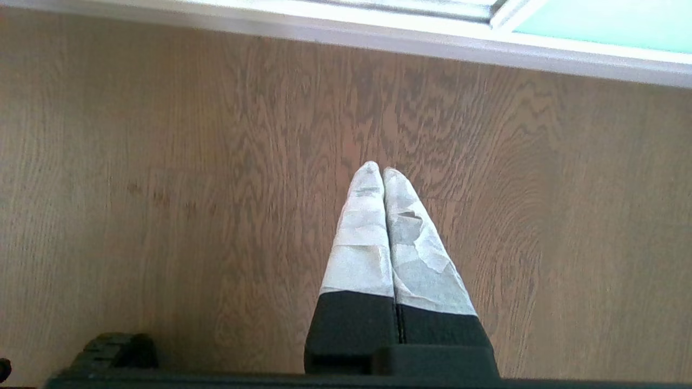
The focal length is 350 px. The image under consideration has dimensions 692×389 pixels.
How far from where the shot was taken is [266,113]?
54.8cm

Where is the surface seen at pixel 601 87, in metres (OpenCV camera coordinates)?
(0.410, -0.175, 0.553)

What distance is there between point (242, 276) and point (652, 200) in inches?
27.64

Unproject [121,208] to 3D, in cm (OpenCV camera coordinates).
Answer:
(-36.5, 2.0, 55.7)

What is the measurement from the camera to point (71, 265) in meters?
0.56

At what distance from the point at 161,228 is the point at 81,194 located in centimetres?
13.9

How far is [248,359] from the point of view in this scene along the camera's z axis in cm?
58.2

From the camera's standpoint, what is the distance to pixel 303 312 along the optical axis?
578 mm

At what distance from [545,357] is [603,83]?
0.47m

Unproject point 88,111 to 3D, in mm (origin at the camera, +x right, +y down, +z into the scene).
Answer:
(-410, -134, 544)

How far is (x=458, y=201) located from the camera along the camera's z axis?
568 mm

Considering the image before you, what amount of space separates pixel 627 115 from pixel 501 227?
0.900 ft

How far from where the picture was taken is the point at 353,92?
546 millimetres

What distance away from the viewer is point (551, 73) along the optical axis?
0.55 m

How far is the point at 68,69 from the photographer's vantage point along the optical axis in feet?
1.76

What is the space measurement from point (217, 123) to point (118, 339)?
36.0 centimetres

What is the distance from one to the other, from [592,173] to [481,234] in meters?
0.21

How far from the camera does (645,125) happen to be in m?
0.57
